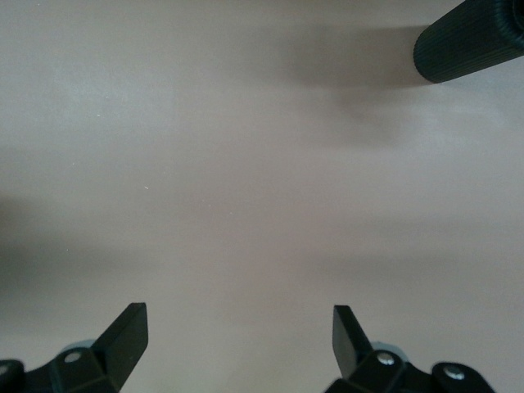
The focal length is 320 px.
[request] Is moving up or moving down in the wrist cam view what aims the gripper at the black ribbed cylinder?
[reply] Up, as the camera sees it.
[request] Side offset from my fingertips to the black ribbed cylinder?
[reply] That's 0.263 m to the right.
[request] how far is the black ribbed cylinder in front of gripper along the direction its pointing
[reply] 0.226 m in the pointing direction.
